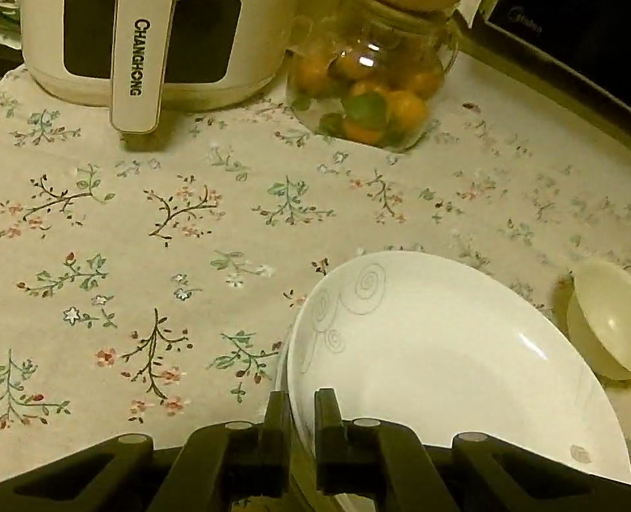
farther from camera: the spot at x=303, y=196 or the spot at x=137, y=419?
That's the spot at x=303, y=196.
Quick check: how far is the spot at x=557, y=138 from the spot at x=303, y=196?
Looks like 38.8 centimetres.
The spot at x=114, y=73 vs the spot at x=489, y=230, which is nearer the lens?
The spot at x=114, y=73 is nearer the lens.
The spot at x=259, y=393 or the spot at x=557, y=138, farther from camera?
The farther one is the spot at x=557, y=138.
What depth does the camera see the spot at x=137, y=298 at?
Estimated at 25.9 centimetres.
If you stretched a string from the spot at x=489, y=230 straight to the spot at x=259, y=393, how long would it be?
Close to 25.4 centimetres.
Distance of the spot at x=114, y=73 relative to the spot at x=137, y=419?
20.5 centimetres
